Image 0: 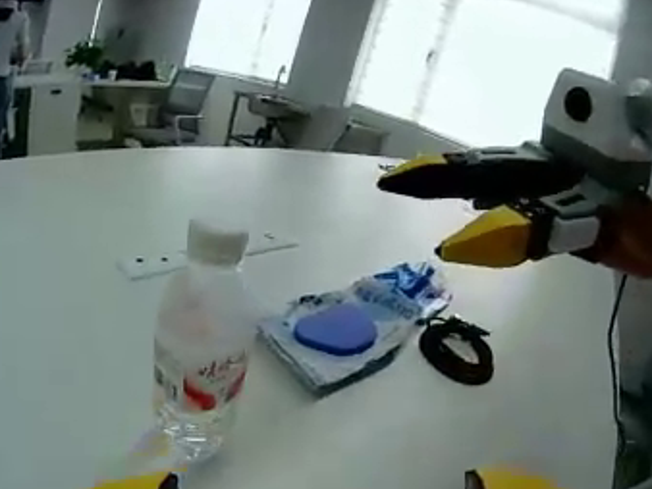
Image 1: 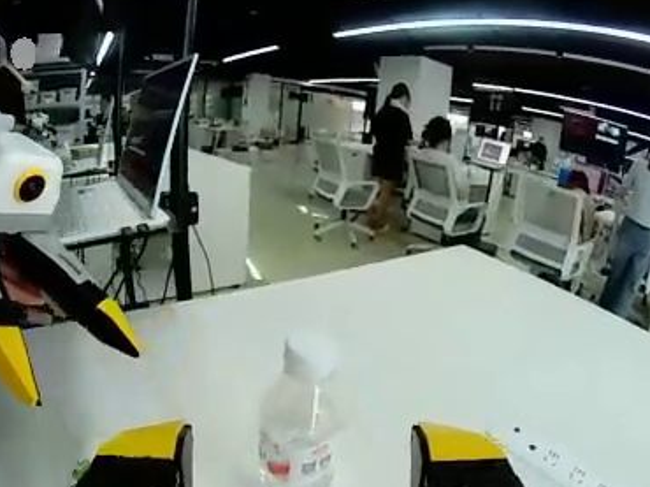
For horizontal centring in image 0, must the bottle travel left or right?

right

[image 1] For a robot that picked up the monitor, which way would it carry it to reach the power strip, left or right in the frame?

right

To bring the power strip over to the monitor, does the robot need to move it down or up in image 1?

up

